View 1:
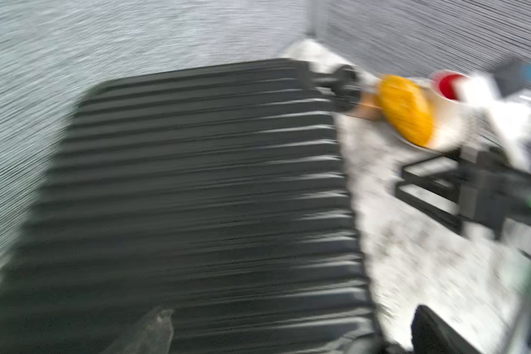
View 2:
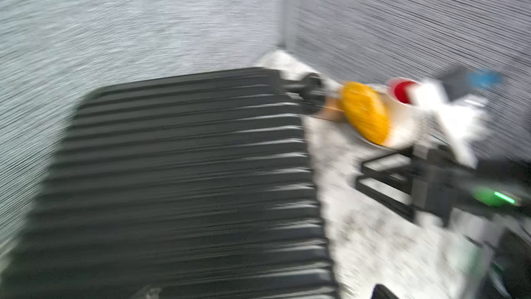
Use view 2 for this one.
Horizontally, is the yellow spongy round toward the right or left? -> Right.
